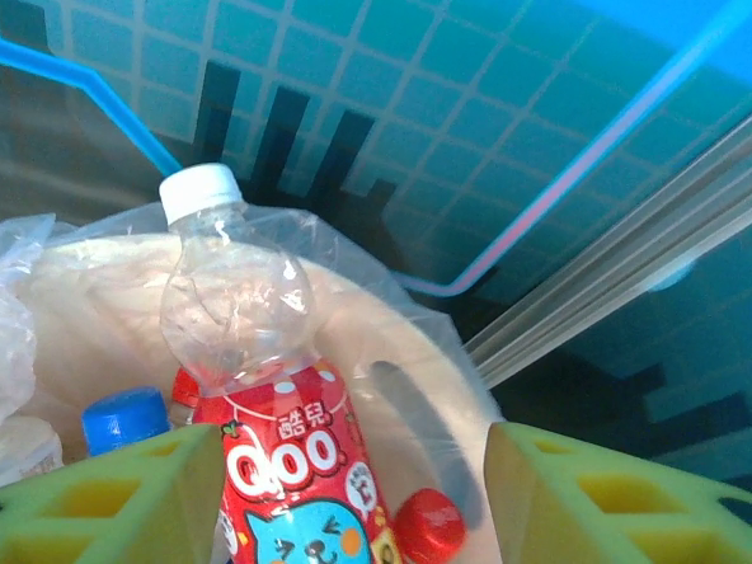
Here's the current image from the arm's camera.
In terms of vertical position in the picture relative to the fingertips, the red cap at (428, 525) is further down.
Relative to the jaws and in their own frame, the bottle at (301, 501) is 0.7 inches left, 2.8 inches down and 1.8 inches forward.
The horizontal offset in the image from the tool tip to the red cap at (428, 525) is 1.3 inches right.
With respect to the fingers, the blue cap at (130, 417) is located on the left.
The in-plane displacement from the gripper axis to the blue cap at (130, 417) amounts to 3.4 inches left and 2.6 inches down.
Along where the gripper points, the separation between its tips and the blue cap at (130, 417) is 3.0 inches.
